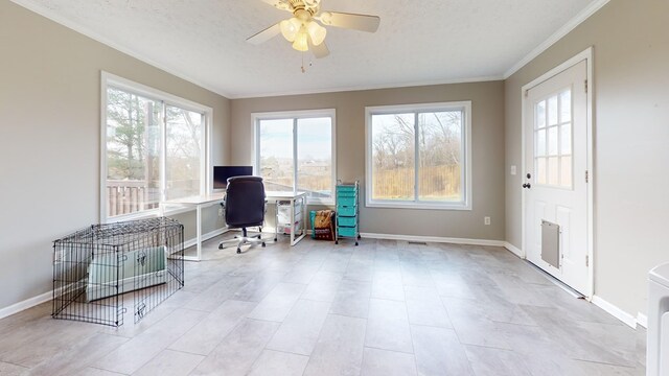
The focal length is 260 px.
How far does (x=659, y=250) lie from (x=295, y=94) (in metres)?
4.54

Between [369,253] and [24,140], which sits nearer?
[24,140]

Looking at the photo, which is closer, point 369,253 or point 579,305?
point 579,305

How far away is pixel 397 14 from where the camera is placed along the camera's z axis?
7.50 ft

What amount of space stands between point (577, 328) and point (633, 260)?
645mm

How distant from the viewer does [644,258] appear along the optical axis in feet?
5.91

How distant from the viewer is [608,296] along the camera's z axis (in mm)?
2086

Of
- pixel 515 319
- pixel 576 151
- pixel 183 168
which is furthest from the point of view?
pixel 183 168

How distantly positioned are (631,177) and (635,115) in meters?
0.45

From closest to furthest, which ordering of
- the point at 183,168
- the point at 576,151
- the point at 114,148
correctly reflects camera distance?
the point at 576,151 → the point at 114,148 → the point at 183,168

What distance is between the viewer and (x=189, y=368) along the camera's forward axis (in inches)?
59.4

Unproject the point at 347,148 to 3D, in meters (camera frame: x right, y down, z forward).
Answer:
(0.22, -0.67, 4.41)

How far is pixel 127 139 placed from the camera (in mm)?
3033

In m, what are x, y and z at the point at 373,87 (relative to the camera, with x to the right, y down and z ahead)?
(0.64, -1.66, 4.23)

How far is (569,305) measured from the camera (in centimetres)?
220

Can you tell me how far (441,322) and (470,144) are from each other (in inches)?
114

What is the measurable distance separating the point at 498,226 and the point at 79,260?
518 cm

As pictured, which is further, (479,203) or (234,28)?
(479,203)

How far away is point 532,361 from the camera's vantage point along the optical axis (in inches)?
60.9

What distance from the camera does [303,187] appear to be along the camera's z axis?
472cm

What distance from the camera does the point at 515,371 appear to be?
148cm

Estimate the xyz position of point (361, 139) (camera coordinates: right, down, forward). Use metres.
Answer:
(0.45, -0.82, 4.35)

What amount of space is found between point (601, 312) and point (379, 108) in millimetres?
3495
